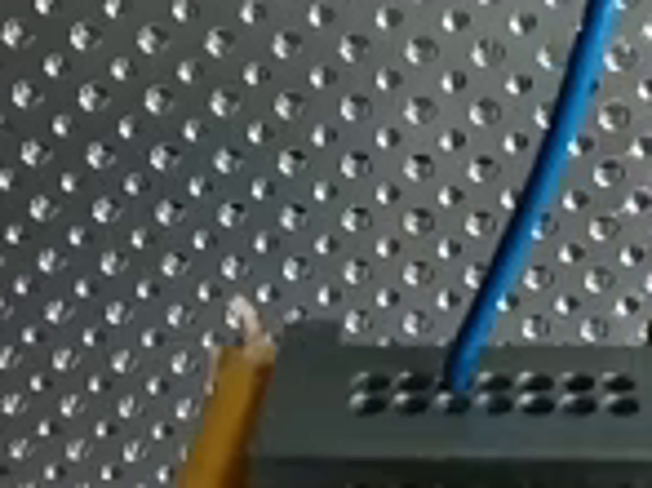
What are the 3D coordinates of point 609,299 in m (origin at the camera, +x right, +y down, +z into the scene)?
(0.094, 0.019, 0.437)

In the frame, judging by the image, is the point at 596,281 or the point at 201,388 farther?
the point at 201,388

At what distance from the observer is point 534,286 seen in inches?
17.28

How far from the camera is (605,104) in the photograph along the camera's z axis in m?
0.402

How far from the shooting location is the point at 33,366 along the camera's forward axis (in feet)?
1.561

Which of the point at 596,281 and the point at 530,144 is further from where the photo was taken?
the point at 596,281

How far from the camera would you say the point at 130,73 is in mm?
415

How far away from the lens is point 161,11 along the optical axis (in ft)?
1.316

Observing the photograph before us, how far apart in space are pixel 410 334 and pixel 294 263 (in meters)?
0.046

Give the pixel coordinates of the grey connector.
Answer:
(494,401)

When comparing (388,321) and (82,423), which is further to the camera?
(82,423)

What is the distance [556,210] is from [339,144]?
0.239 ft

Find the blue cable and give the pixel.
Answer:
(596, 59)

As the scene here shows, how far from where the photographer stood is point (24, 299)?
0.461 metres

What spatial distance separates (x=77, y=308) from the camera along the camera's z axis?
0.461 metres

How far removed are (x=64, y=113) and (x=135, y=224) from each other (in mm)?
43

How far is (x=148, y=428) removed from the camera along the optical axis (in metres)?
0.485

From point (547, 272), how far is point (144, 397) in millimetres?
149

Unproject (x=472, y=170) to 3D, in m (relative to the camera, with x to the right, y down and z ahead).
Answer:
(0.046, -0.023, 0.421)
